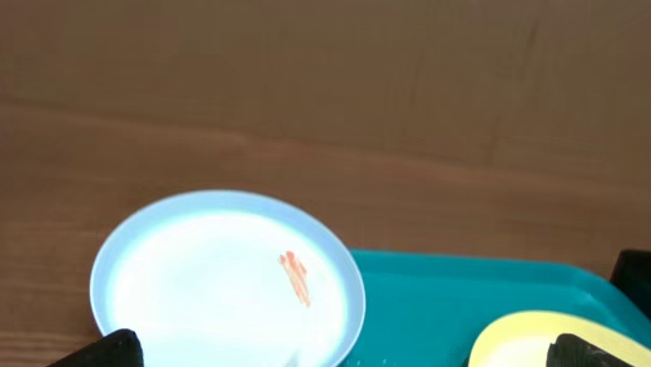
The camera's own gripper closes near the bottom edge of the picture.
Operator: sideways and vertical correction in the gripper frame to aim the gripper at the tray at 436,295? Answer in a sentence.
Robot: It's 80 millimetres right and 160 millimetres down in the gripper's frame.
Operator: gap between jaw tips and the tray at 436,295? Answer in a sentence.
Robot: From the fingertips, the distance to the tray at 436,295 comes to 286 millimetres.
